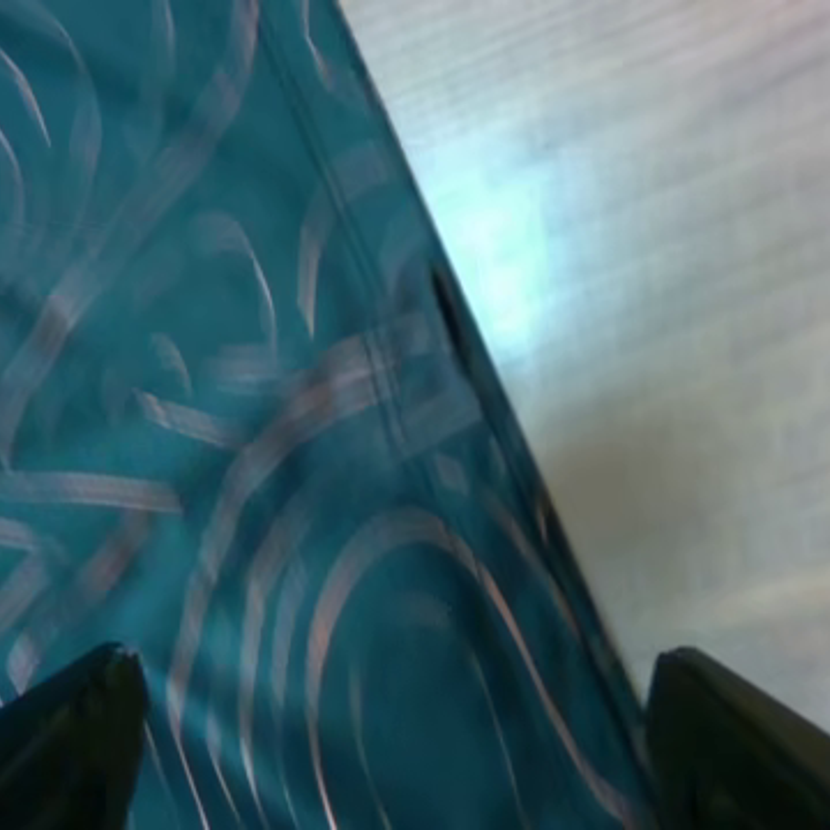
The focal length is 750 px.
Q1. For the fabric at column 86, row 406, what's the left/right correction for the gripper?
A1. 3.1 in left

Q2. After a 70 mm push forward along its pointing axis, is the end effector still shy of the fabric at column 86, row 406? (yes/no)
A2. yes

